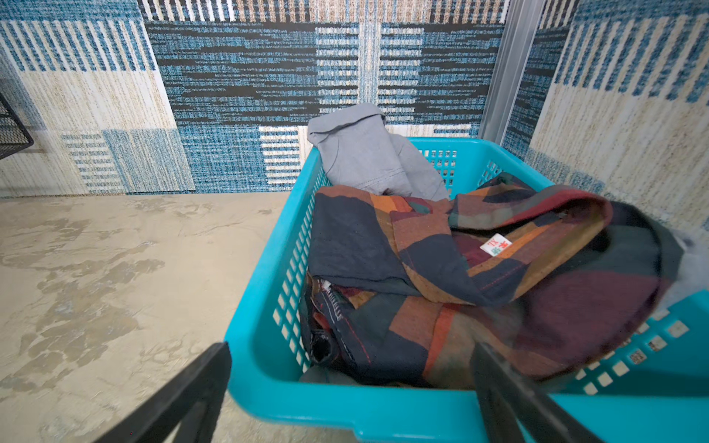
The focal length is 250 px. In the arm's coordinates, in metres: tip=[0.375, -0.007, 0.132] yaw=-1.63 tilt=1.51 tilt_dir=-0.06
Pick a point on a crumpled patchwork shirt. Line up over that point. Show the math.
Crumpled patchwork shirt: at (479, 276)
Spot straight below the gripper: (348, 382)
Error right in the picture ≈ 0.093 m
Error up in the picture ≈ 0.076 m
Picture right, in the arm's axes = (cos(yaw), sin(yaw)) = (cos(-1.63), sin(-1.63)) = (-0.059, -0.998)
Picture up, in the arm's axes = (-sin(yaw), cos(yaw)) = (0.998, -0.059)
Move = error right × picture right + error up × picture up = 0.093 × (-0.059, -0.998) + 0.076 × (0.998, -0.059) = (0.070, -0.097) m
Goal = tip + move = (0.375, -0.007) + (0.070, -0.097) = (0.445, -0.104) m
Length of the move = √(0.070² + (-0.097)²) = 0.120 m
Already lined up (within 0.02 m)? 0.120 ≥ 0.02, so no
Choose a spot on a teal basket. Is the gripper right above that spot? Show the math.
Teal basket: at (345, 410)
Spot straight below the gripper: (348, 382)
Error right in the picture ≈ -0.001 m
Error up in the picture ≈ -0.009 m
Picture right, in the arm's axes = (cos(yaw), sin(yaw)) = (cos(-1.63), sin(-1.63)) = (-0.059, -0.998)
Picture up, in the arm's axes = (-sin(yaw), cos(yaw)) = (0.998, -0.059)
Move = error right × picture right + error up × picture up = -0.001 × (-0.059, -0.998) + (-0.009) × (0.998, -0.059) = (-0.009, 0.002) m
Goal = tip + move = (0.375, -0.007) + (-0.009, 0.002) = (0.366, -0.005) m
Length of the move = √((-0.009)² + 0.002²) = 0.009 m
Lined up (within 0.02 m)? 0.009 < 0.02, so yes
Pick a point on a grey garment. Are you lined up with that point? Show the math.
Grey garment: at (368, 157)
Spot straight below the gripper: (348, 382)
Error right in the picture ≈ 0.029 m
Error up in the picture ≈ 0.281 m
Picture right, in the arm's axes = (cos(yaw), sin(yaw)) = (cos(-1.63), sin(-1.63)) = (-0.059, -0.998)
Picture up, in the arm's axes = (-sin(yaw), cos(yaw)) = (0.998, -0.059)
Move = error right × picture right + error up × picture up = 0.029 × (-0.059, -0.998) + 0.281 × (0.998, -0.059) = (0.279, -0.046) m
Goal = tip + move = (0.375, -0.007) + (0.279, -0.046) = (0.654, -0.053) m
Length of the move = √(0.279² + (-0.046)²) = 0.283 m
Lined up (within 0.02 m)? 0.283 ≥ 0.02, so no
